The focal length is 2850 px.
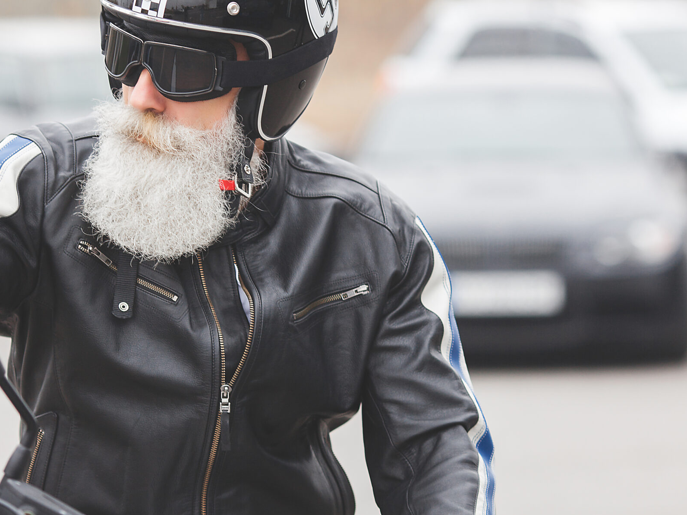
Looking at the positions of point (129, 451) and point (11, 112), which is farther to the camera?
point (11, 112)

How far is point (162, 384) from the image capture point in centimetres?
424

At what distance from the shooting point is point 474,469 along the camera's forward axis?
422cm

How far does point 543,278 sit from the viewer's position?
1548 cm

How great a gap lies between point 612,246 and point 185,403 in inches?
446

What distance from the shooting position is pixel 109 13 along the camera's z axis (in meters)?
4.23

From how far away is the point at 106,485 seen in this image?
4.29 meters

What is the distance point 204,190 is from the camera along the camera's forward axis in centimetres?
428

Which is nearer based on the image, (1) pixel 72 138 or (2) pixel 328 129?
(1) pixel 72 138

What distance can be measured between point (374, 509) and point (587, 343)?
177 inches

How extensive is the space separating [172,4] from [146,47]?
0.28 ft

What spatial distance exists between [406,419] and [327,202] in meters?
0.46

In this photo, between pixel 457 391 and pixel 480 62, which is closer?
pixel 457 391

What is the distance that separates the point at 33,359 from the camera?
448 cm

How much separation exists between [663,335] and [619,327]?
1.08ft

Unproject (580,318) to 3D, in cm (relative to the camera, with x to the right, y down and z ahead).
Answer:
(129, 33, 1550)

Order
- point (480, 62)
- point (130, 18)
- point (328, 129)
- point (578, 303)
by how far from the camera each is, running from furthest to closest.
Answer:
point (328, 129) → point (480, 62) → point (578, 303) → point (130, 18)

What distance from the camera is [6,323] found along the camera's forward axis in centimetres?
461

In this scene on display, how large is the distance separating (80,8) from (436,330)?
61.2 m

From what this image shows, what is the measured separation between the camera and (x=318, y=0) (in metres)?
4.54

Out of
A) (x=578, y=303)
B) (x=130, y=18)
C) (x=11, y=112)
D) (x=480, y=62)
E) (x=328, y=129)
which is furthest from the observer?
(x=328, y=129)

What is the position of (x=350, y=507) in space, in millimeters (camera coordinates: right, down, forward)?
(12, 412, 4692)

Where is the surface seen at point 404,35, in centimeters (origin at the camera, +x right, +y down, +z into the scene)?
(121, -442, 5668)
